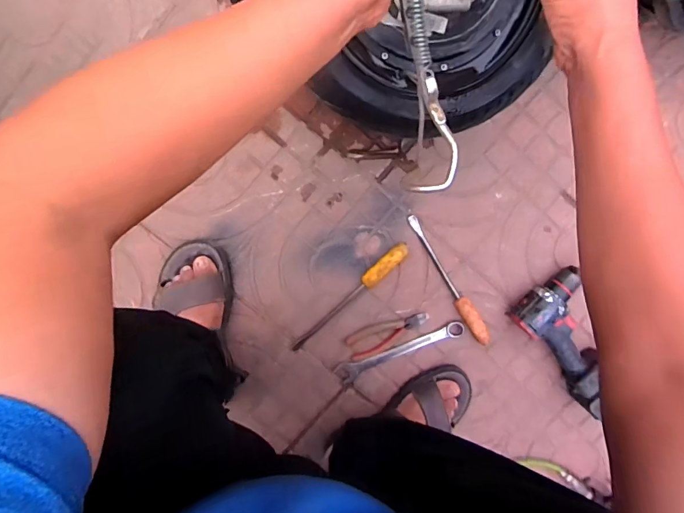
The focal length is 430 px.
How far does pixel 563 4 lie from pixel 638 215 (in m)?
0.16

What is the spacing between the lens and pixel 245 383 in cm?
75.6

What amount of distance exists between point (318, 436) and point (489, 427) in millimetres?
336

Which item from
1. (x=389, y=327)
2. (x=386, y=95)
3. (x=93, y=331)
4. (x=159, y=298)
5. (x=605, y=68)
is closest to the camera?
(x=93, y=331)

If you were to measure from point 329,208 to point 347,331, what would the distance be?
8.61 inches

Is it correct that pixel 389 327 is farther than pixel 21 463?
Yes

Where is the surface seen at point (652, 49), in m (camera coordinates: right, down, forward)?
(0.512, -0.342, 0.684)

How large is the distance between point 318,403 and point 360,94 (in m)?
0.54

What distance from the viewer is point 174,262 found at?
27.18 inches

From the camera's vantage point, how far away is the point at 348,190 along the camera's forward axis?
0.70 meters

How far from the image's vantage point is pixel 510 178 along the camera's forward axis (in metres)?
0.71

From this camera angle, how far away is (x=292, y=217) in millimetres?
710

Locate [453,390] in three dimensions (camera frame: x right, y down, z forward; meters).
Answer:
(0.194, 0.233, 0.733)

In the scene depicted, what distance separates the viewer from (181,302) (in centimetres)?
68.3

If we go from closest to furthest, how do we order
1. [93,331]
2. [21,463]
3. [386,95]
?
[21,463] < [93,331] < [386,95]

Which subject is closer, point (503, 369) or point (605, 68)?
point (605, 68)

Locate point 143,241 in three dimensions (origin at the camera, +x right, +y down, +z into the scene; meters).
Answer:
(-0.315, -0.023, 0.695)

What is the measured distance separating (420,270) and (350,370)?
215 millimetres

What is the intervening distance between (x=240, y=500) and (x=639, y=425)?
279mm

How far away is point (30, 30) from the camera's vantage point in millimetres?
665

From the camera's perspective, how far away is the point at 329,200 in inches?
27.65

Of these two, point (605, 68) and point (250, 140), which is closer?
point (605, 68)

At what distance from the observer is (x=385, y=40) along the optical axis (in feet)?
1.58
